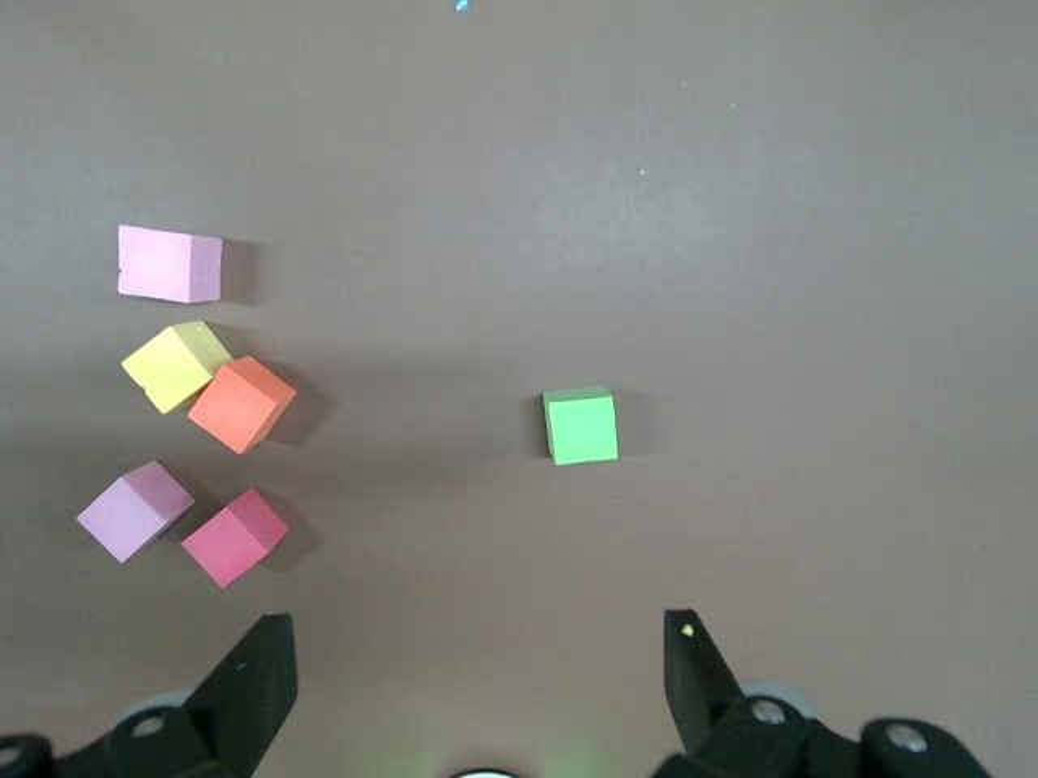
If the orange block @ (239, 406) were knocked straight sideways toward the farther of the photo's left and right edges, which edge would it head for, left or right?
Right.
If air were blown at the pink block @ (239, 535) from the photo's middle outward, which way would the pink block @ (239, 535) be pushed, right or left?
Left.
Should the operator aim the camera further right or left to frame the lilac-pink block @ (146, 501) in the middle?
Left.
